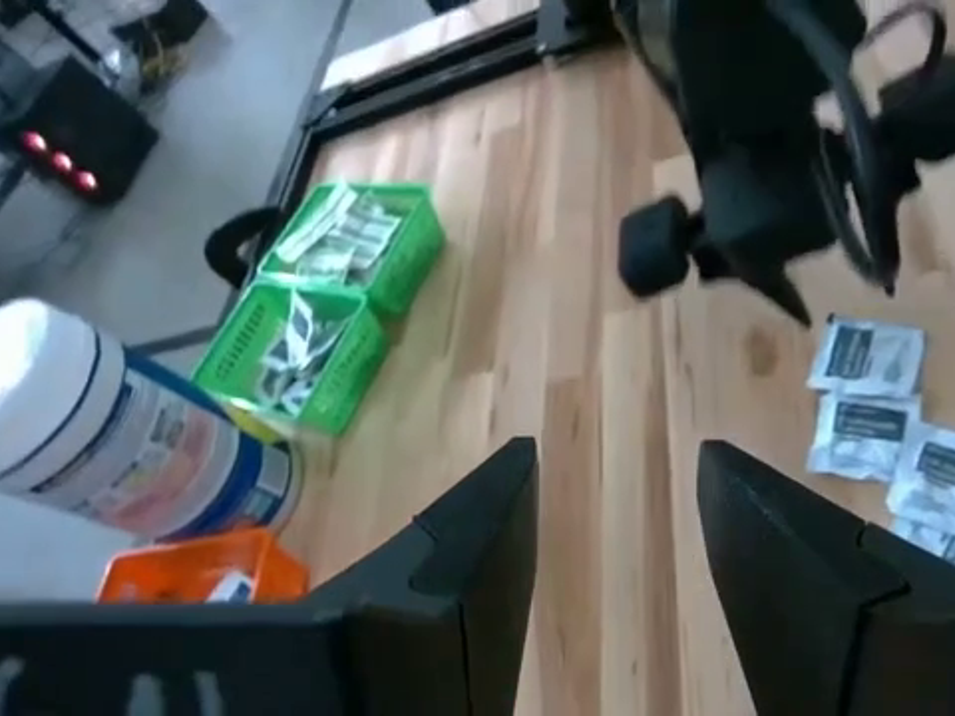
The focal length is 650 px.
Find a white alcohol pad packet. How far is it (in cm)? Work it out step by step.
Pixel: (864, 424)
Opposite edges: (860, 479), (867, 397)
Size in the image = sqrt((867 - 860)^2 + (479 - 397)^2) = 82 px
Actual size: about 4.8 cm
Depth = focal length * actual size / size in the image = 650 * 4.8 / 82 = 38.0 cm
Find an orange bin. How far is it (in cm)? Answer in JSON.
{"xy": [174, 573], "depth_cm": 48.2}
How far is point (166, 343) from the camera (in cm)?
232.5
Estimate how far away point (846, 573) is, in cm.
6.4
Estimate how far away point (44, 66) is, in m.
2.990
